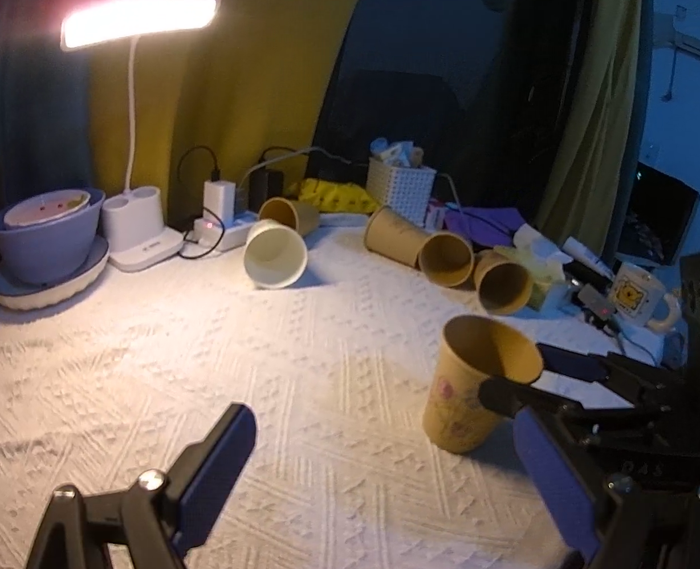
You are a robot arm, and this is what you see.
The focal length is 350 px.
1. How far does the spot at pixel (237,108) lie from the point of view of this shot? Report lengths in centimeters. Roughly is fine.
45 cm or so.
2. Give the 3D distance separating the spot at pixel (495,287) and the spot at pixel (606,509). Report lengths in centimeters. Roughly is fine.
Looks like 42 cm.
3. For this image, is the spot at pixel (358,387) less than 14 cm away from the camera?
No.
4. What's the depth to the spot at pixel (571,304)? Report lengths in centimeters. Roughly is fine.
Maybe 47 cm.
